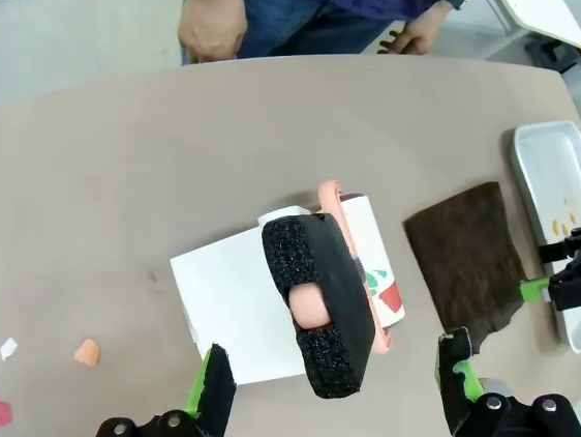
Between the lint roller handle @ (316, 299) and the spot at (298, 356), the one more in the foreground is the lint roller handle @ (316, 299).
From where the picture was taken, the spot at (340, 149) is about 35.5 centimeters away.
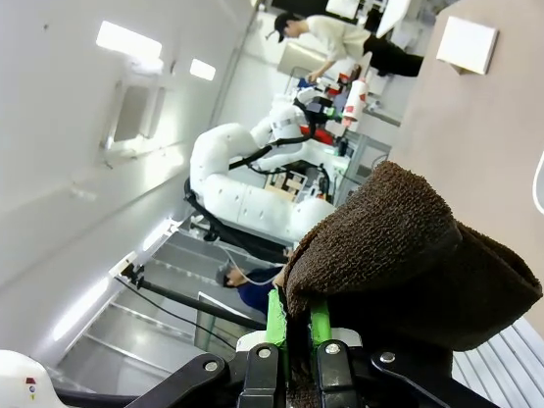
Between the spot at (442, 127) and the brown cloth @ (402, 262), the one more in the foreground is the brown cloth @ (402, 262).
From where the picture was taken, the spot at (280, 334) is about 11.1 centimeters away.
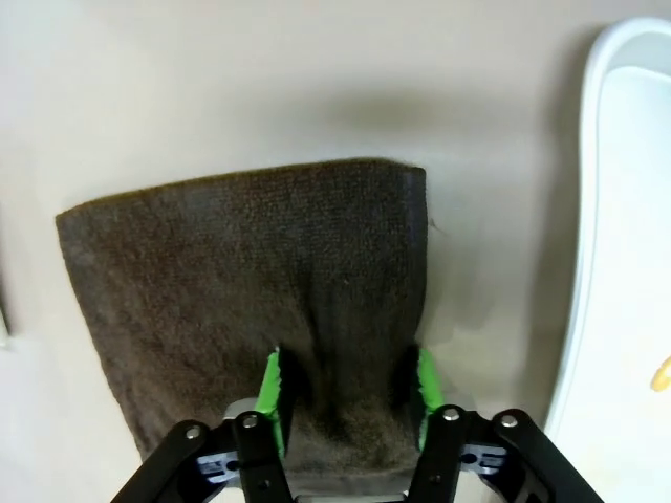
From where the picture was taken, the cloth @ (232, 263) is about 14.6 centimeters away.
